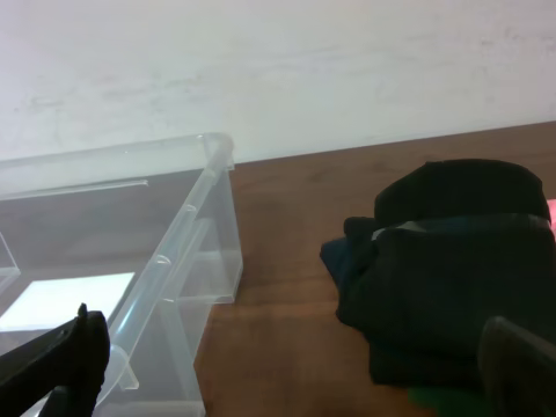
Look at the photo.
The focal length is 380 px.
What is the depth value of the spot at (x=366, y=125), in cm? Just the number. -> 58.7
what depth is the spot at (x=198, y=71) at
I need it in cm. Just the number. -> 55.9
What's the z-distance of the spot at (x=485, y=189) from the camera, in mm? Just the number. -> 251
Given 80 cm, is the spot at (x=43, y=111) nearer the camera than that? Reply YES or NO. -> YES
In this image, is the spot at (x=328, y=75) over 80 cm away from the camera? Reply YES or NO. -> NO
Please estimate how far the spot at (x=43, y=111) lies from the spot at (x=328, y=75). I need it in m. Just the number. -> 0.450
